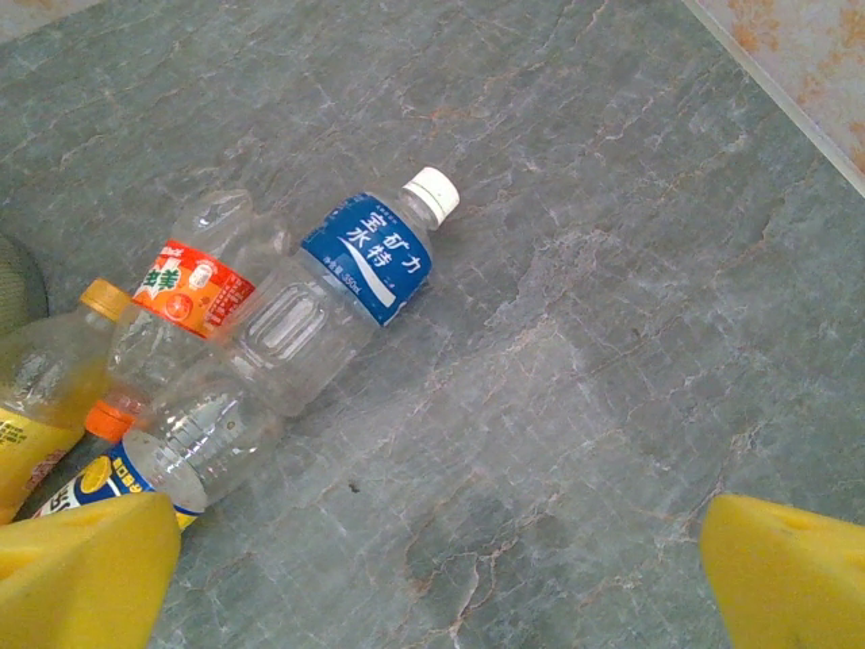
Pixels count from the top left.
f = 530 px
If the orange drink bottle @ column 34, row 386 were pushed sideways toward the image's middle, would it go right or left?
right
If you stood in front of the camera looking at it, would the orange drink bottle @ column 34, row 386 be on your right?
yes
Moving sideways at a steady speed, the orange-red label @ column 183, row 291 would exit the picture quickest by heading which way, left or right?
left
